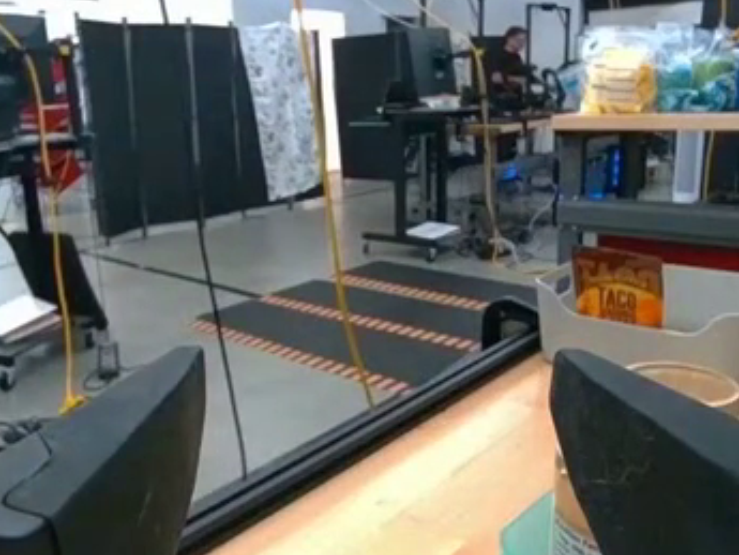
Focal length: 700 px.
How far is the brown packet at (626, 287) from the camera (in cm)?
58.1
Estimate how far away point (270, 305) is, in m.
3.663
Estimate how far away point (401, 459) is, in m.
0.506
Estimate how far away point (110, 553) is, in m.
0.067
